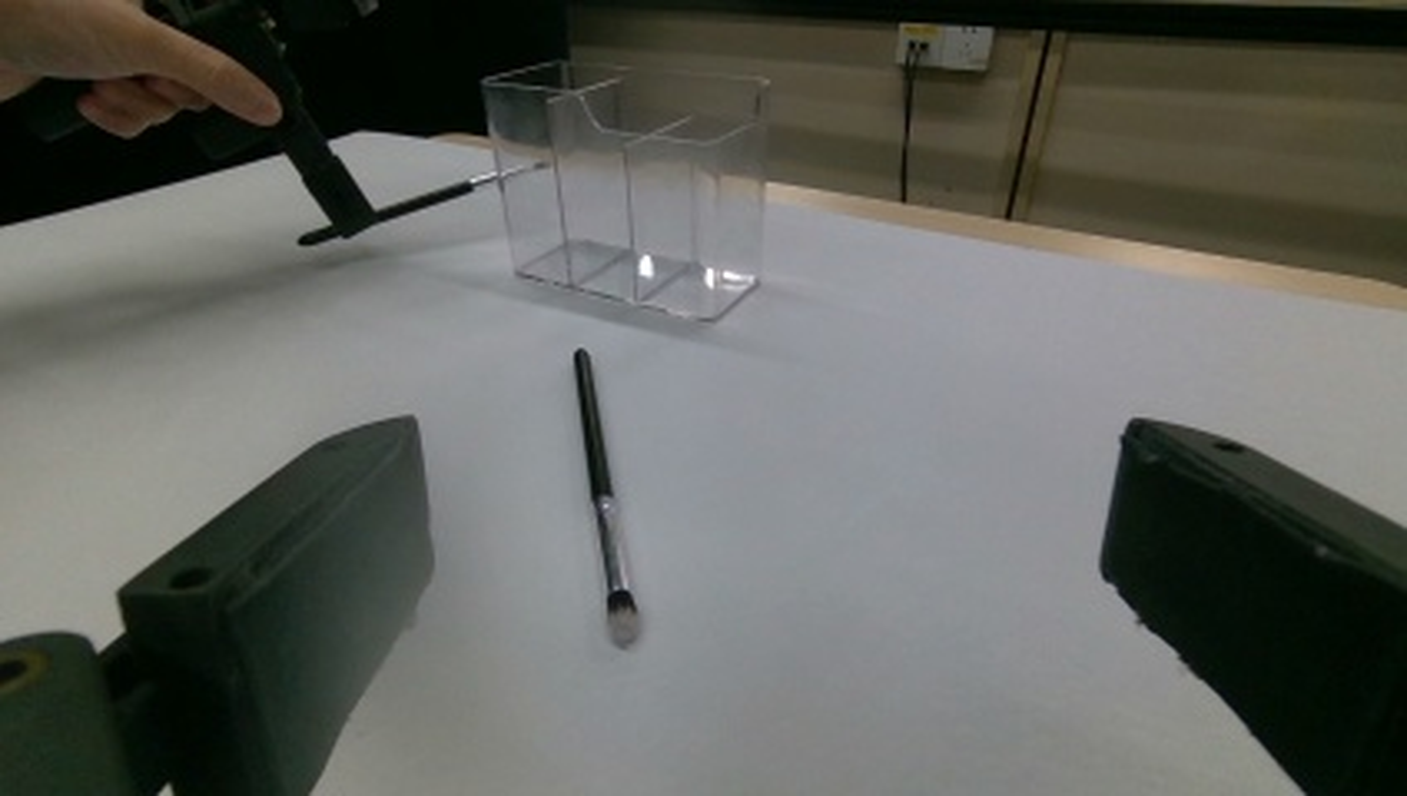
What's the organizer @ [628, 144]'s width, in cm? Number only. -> 13.2
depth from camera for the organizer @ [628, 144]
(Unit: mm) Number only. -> 313
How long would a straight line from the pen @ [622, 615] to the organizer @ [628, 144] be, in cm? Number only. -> 20.6
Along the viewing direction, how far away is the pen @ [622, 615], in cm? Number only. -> 19.5
